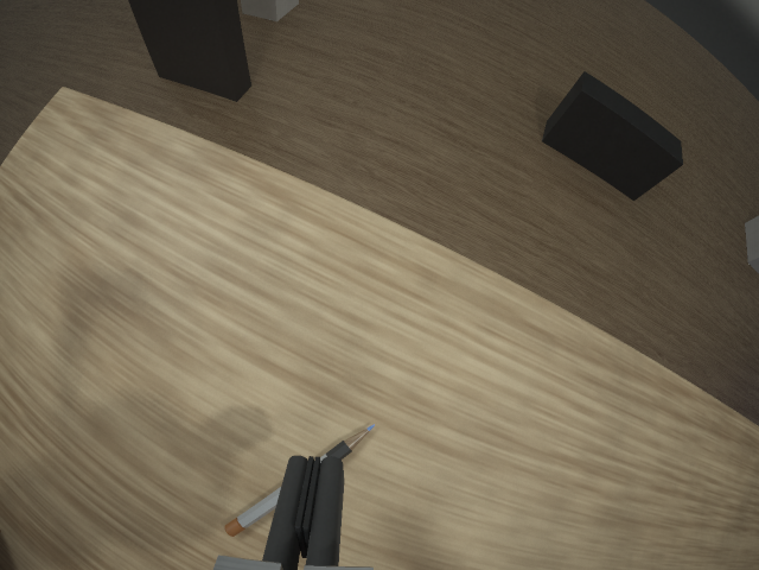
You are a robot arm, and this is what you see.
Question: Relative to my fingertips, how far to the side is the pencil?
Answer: Left by 3 cm

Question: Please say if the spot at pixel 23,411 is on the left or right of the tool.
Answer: Left

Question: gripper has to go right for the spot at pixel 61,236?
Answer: No

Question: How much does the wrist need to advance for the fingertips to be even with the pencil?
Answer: ~3 cm

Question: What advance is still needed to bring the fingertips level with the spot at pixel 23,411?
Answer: ~4 cm

